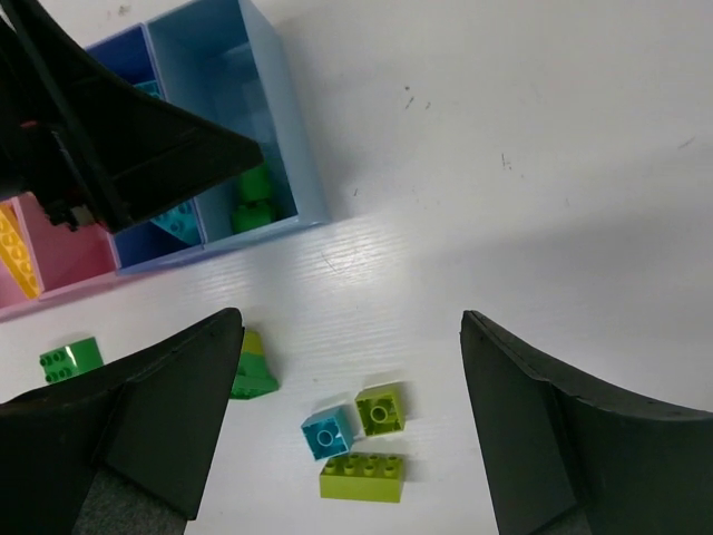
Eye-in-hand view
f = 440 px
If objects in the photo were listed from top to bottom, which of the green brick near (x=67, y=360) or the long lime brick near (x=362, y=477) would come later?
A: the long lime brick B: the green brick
A
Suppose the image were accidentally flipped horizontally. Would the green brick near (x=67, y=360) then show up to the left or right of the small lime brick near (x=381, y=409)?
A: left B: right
B
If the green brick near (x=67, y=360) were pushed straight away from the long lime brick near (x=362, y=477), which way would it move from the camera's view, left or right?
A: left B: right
A
